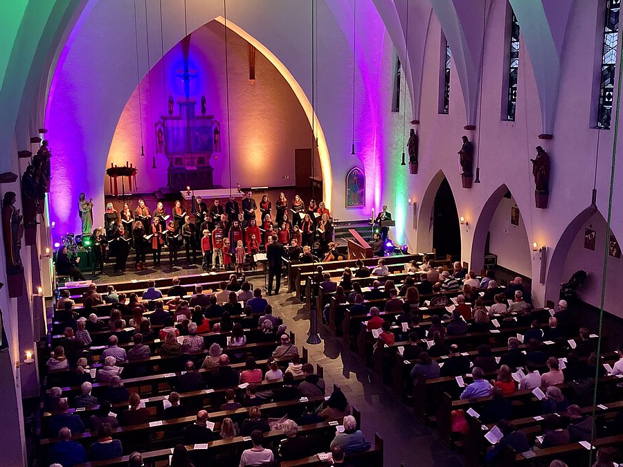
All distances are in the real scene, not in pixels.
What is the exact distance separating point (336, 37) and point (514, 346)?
13684 mm

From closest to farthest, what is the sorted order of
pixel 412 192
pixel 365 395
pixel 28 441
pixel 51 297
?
pixel 28 441, pixel 365 395, pixel 51 297, pixel 412 192

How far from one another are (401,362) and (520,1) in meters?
7.41

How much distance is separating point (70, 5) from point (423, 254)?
10547 mm

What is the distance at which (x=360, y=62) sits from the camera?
22.4m

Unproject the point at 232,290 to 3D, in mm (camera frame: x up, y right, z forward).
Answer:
(-1198, -1658, 14761)

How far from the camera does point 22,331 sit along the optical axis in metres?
10.9

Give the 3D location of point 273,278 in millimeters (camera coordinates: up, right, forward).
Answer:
(-1156, -969, 17971)

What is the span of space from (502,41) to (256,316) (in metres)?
8.22

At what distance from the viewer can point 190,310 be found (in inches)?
531

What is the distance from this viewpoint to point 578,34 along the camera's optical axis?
13.4m

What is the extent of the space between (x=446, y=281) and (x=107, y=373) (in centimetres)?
796

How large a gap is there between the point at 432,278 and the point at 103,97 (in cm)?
1115

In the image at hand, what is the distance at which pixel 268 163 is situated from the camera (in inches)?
1087

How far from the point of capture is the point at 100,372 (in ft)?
34.6

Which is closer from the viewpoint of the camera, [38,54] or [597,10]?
[38,54]

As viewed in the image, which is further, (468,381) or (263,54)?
(263,54)

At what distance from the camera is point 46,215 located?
17201mm

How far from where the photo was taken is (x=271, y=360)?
1103 centimetres

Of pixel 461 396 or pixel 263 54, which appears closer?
pixel 461 396

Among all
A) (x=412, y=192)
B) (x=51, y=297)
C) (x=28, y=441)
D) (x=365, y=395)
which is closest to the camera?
(x=28, y=441)

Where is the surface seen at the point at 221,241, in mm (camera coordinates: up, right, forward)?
(-202, -2378, 18552)

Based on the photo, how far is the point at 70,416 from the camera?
8975mm
